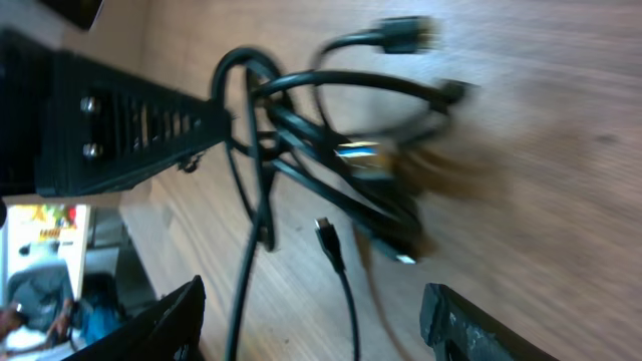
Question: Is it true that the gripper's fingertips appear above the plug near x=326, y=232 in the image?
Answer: no

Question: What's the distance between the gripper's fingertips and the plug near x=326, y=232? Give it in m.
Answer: 0.170 m

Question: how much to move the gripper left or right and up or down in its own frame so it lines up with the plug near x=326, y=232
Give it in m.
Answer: right 0.006 m, then down 0.077 m

